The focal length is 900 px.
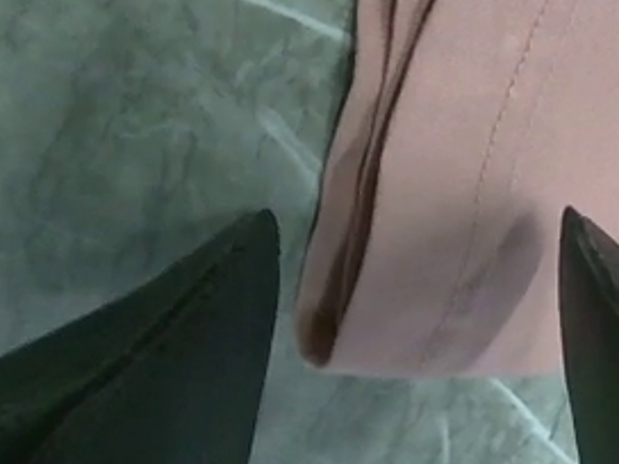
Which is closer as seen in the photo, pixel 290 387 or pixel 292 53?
pixel 292 53

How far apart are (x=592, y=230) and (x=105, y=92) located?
7.6 centimetres

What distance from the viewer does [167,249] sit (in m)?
0.153

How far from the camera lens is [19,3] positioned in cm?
12.9

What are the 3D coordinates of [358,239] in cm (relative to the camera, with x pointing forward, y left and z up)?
(15.2, -0.8, -0.1)

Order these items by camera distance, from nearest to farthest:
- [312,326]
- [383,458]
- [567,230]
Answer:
1. [567,230]
2. [312,326]
3. [383,458]

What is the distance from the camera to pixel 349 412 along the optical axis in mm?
179

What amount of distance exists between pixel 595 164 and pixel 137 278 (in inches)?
3.20

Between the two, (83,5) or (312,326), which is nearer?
(83,5)

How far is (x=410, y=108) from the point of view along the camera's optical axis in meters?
0.142

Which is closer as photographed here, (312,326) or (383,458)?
(312,326)

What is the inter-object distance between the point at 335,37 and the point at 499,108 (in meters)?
0.030

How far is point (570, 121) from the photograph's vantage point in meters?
0.151

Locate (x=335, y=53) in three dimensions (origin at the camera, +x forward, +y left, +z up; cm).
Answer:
(14.2, -0.4, 2.9)

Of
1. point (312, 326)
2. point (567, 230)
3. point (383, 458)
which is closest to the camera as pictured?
point (567, 230)

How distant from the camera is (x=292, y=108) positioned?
5.72 inches

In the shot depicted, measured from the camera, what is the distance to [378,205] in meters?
0.147

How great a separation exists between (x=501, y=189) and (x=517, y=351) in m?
0.037

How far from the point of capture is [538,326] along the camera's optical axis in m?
0.171

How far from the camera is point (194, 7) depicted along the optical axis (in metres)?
0.134

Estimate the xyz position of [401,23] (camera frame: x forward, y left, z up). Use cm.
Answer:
(13.8, -1.4, 3.3)

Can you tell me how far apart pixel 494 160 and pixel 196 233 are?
51mm

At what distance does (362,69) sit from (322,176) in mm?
20
